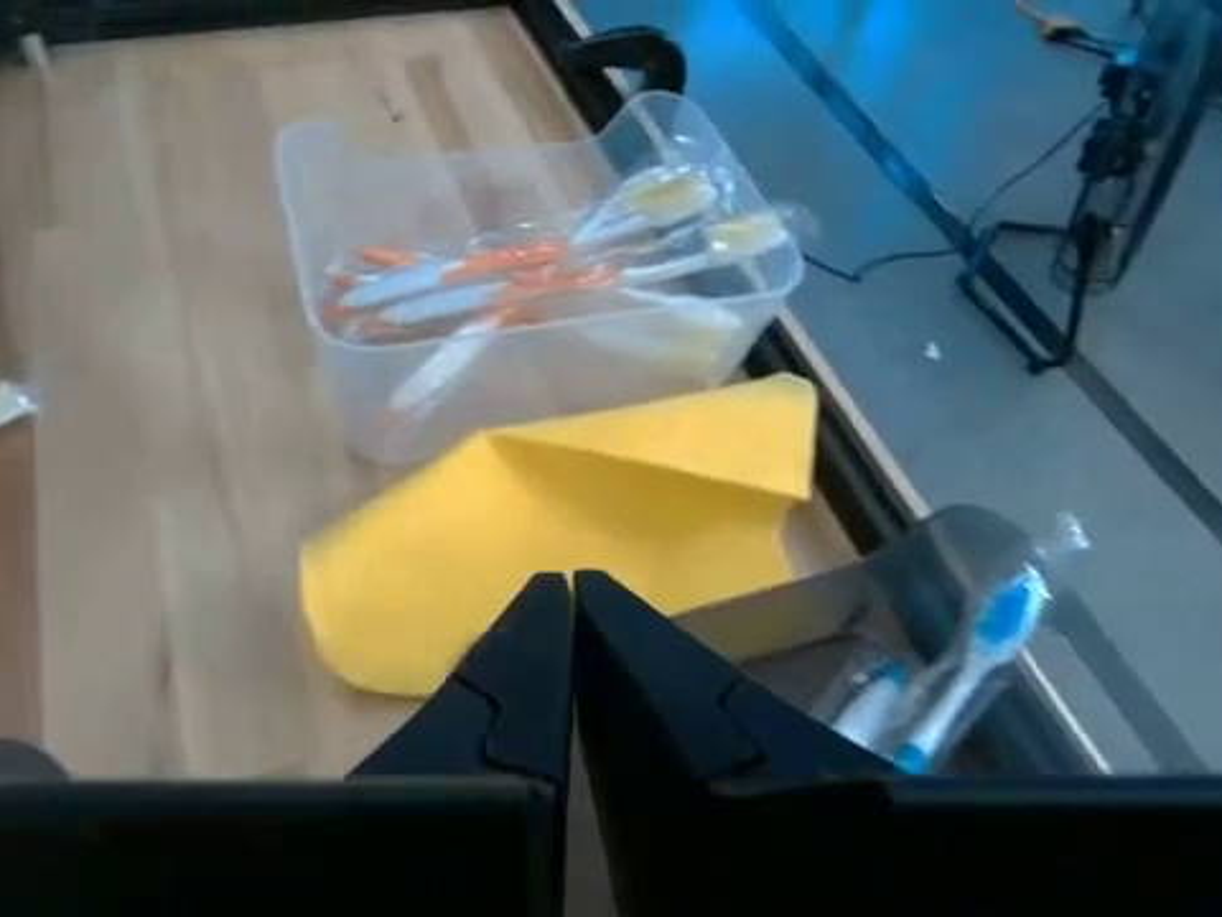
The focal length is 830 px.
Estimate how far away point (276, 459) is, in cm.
34.9
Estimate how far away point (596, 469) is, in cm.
32.3
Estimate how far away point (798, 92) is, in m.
2.293
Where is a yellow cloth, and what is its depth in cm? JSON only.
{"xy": [642, 492], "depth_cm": 32.7}
